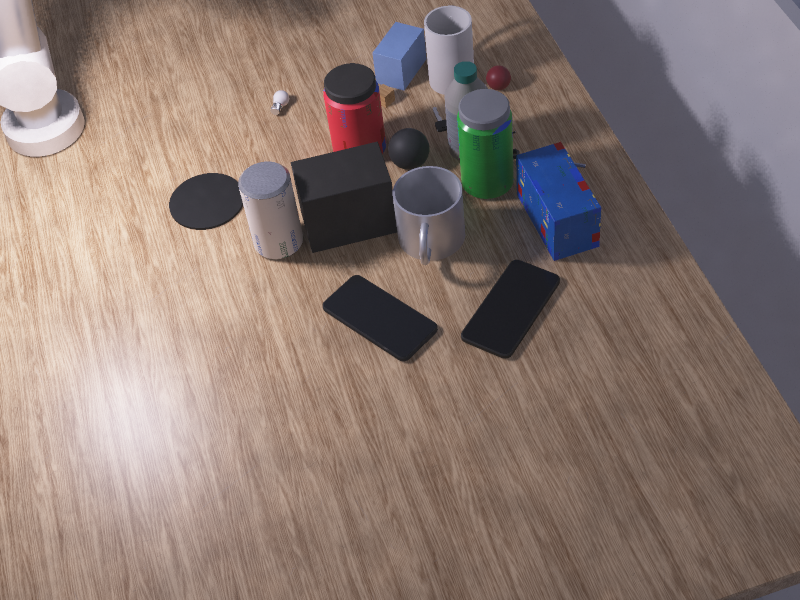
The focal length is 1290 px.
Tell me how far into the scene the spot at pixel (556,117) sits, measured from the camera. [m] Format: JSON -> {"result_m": 1.81}
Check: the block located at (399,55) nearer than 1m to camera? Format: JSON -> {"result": false}
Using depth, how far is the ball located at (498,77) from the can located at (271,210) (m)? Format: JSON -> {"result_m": 0.42}
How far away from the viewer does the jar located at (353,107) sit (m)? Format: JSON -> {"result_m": 1.70}
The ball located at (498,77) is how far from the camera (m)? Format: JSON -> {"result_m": 1.83}
